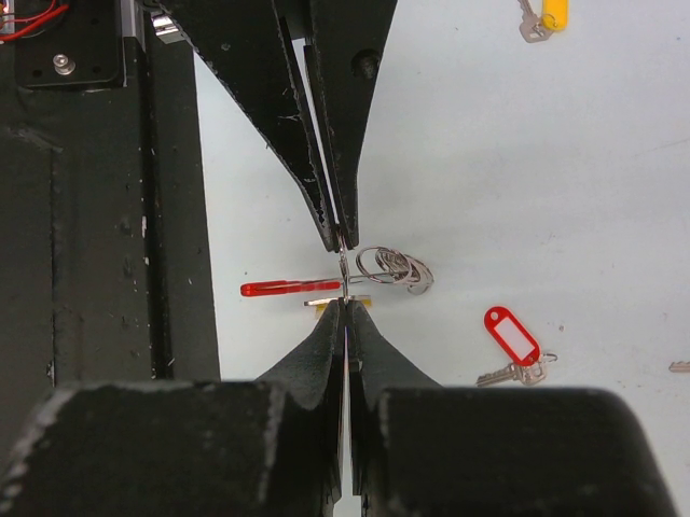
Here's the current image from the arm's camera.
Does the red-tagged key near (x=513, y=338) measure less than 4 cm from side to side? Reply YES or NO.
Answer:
YES.
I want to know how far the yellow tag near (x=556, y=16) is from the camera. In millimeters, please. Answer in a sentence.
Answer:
The camera is separated from the yellow tag near (x=556, y=16) by 356 mm.
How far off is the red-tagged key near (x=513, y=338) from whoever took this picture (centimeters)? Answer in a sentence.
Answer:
The red-tagged key near (x=513, y=338) lies at roughly 30.1 cm from the camera.
